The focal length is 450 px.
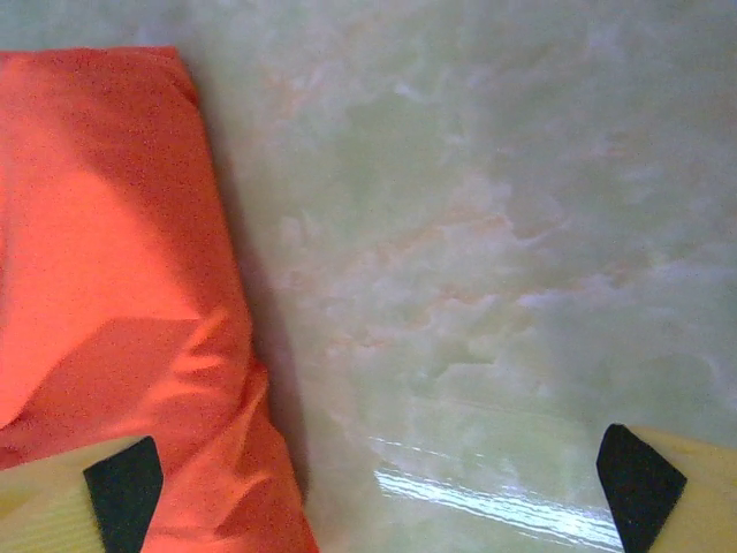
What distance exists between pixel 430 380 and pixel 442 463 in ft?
0.12

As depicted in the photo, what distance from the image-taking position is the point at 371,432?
21.5cm

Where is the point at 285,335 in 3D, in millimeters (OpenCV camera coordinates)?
(-46, 31, 236)

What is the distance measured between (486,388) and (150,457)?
13.7 cm

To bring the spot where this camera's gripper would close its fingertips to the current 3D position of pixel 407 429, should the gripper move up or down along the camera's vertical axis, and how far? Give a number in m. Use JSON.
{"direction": "down", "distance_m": 0.034}

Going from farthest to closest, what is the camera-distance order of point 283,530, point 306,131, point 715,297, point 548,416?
point 306,131, point 283,530, point 548,416, point 715,297

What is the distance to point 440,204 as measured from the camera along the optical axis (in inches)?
7.75

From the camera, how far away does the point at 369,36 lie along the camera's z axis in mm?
209

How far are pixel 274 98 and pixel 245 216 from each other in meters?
0.06

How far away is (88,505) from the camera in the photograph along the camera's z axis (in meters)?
0.07

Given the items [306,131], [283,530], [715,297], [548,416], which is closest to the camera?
[715,297]

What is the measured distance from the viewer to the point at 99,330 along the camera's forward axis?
218 mm

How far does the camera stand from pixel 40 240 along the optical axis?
210 mm

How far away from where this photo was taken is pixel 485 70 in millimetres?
186

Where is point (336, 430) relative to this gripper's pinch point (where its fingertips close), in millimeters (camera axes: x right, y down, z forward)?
(-19, 40, 131)

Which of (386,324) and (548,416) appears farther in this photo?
(386,324)

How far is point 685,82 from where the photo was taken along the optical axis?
0.513 feet

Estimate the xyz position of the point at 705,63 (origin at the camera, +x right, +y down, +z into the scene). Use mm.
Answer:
(116, -74, 154)

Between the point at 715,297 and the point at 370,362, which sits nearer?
the point at 715,297

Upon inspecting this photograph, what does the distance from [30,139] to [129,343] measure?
100mm

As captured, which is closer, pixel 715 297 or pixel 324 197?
pixel 715 297

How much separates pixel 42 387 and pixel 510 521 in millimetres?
250

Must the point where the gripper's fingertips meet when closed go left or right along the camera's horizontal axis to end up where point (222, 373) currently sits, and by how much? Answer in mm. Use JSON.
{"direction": "left", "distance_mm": 67}

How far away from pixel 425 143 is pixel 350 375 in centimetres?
11.4

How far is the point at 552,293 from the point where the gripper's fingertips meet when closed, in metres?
0.11

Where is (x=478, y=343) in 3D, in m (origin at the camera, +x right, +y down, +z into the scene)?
(0.046, 0.028, 0.192)

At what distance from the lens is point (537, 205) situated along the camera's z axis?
179 millimetres
